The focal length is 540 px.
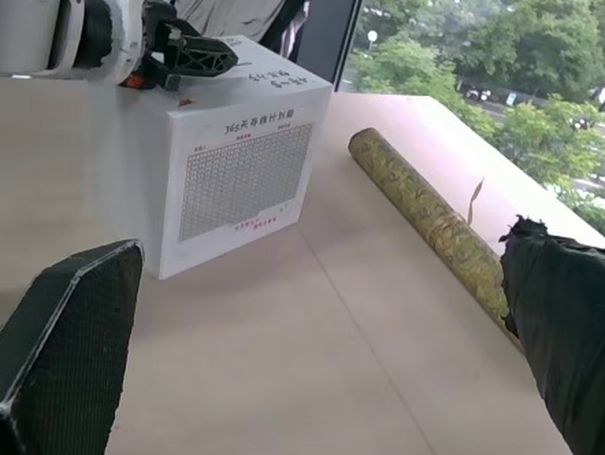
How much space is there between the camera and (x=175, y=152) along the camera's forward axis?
361mm

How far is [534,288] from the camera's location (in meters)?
0.09

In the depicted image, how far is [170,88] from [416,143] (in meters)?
0.42

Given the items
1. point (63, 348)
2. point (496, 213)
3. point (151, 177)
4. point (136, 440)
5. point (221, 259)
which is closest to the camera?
point (63, 348)

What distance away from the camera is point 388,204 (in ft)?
1.87

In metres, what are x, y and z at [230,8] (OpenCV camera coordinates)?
(-0.135, -0.409, 0.992)

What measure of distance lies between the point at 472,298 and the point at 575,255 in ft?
1.36

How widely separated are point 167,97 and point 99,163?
0.10 metres

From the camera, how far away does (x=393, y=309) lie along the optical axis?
44.9cm

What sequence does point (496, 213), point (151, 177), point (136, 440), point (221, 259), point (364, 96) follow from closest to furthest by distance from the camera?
point (136, 440)
point (151, 177)
point (221, 259)
point (496, 213)
point (364, 96)

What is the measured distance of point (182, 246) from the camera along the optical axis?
1.349 feet

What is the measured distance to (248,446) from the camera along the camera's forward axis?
325 millimetres

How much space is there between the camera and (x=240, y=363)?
372mm

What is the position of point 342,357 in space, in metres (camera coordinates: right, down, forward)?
(0.029, 0.094, 0.397)

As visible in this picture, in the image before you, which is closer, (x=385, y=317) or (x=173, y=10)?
(x=173, y=10)

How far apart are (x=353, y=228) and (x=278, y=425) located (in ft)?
0.76

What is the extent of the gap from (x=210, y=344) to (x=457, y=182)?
0.39 metres

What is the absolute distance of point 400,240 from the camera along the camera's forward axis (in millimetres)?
525

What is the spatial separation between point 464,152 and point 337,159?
7.82 inches

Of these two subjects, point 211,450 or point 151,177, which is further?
point 151,177

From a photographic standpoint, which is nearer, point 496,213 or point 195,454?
point 195,454

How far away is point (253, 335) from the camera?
39.5 centimetres

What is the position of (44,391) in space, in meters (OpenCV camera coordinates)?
(-0.031, 0.020, 0.063)
